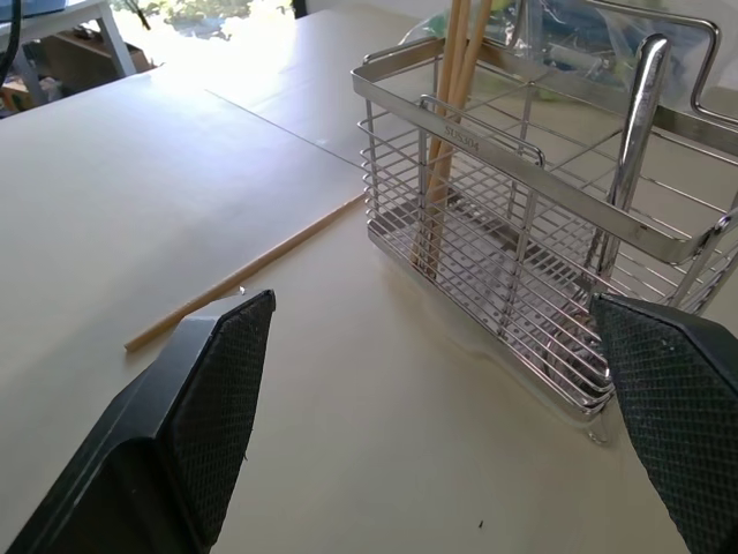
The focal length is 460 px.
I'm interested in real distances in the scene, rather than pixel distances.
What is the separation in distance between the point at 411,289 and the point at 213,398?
0.269m

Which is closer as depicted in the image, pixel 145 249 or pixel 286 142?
pixel 145 249

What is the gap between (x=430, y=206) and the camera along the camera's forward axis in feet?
1.000

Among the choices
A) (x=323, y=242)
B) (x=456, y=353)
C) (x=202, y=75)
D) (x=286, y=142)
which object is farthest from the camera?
(x=202, y=75)

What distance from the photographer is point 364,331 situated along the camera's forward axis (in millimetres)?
306

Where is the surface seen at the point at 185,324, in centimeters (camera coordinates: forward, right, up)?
(7.7, -3.1, -0.8)

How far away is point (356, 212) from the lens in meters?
0.403

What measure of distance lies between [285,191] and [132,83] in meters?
0.413

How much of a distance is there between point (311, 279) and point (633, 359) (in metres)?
0.277

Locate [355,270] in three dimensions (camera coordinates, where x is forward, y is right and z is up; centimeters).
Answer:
(35.0, -0.6, 0.5)

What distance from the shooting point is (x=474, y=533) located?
21.0 centimetres

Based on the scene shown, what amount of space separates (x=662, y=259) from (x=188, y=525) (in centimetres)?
16.4

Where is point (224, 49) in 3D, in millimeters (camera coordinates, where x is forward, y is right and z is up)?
(748, -233, 380)

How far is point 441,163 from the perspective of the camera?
0.974 feet

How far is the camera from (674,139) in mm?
208

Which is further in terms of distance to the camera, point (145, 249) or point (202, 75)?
point (202, 75)

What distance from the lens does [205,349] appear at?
2.75 inches

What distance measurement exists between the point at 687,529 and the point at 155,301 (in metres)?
0.341

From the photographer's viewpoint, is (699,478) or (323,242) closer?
(699,478)

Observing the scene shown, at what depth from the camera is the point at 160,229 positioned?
15.90 inches

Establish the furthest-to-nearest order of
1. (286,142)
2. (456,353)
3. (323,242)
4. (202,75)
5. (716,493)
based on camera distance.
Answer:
1. (202,75)
2. (286,142)
3. (323,242)
4. (456,353)
5. (716,493)

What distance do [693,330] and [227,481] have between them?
0.261 ft

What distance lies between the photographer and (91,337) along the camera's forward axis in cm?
31.7
